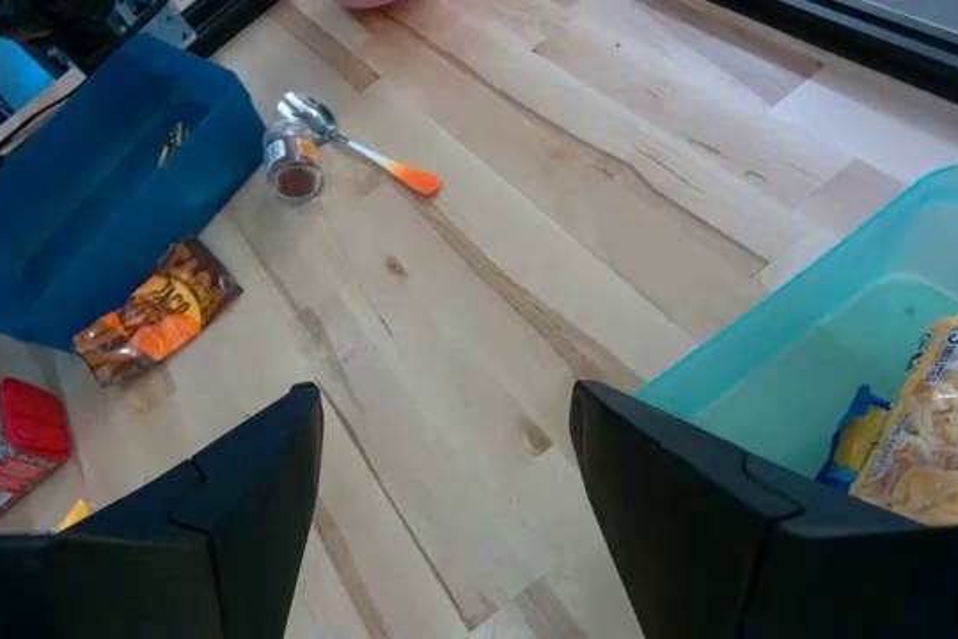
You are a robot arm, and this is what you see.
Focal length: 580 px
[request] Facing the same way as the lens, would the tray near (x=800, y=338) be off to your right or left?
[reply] right
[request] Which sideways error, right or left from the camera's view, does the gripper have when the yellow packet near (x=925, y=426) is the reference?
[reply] left
